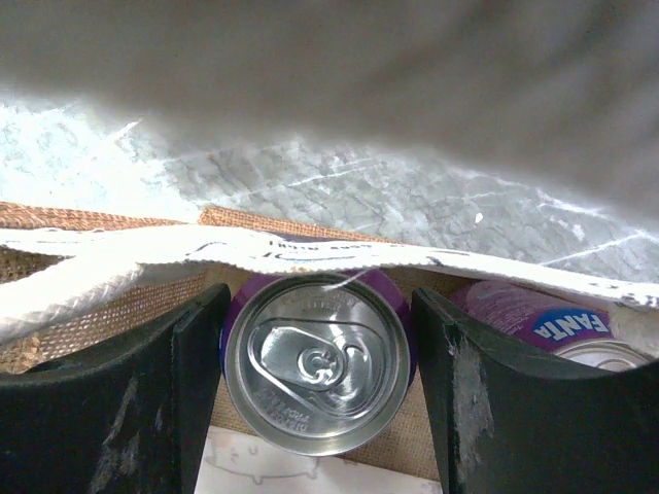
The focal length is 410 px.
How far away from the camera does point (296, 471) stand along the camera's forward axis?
0.235 meters

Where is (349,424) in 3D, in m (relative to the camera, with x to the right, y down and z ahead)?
(0.004, 0.053, 0.117)

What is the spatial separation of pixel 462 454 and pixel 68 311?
0.088 meters

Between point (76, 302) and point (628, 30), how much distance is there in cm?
28.0

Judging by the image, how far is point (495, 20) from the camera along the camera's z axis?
0.729 feet

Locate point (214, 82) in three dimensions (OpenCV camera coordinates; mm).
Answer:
(-72, -95, 237)

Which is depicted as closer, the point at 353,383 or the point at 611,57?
the point at 353,383

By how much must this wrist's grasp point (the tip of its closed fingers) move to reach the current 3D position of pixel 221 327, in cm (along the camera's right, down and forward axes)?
(-3.3, 0.9, -2.4)

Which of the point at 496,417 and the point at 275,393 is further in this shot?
the point at 275,393

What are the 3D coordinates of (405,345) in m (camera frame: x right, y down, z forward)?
(0.020, 0.030, 0.120)

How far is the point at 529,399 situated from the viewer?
0.204 feet

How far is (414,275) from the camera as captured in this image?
22.4 cm

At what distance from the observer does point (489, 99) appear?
22.4cm

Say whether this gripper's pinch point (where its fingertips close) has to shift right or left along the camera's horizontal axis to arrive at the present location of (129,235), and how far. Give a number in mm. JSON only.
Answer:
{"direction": "left", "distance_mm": 48}

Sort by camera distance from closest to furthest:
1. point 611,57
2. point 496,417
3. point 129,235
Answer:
point 496,417 < point 129,235 < point 611,57

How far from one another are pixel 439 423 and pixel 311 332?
0.043 meters

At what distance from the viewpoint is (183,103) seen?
239 millimetres

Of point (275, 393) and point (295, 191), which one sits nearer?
point (275, 393)

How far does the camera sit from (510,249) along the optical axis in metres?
0.225

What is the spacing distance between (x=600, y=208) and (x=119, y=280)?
0.235 meters

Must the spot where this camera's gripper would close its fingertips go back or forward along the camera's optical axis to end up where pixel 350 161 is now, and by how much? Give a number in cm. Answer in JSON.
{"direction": "forward", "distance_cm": 8.2}

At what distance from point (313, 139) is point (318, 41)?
56mm

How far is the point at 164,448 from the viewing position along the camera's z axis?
3.32 inches

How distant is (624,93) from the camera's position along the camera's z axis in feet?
0.713

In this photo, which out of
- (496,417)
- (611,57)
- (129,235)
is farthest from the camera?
(611,57)

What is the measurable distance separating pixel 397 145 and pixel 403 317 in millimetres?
132

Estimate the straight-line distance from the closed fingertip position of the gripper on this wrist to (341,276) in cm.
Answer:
3.4
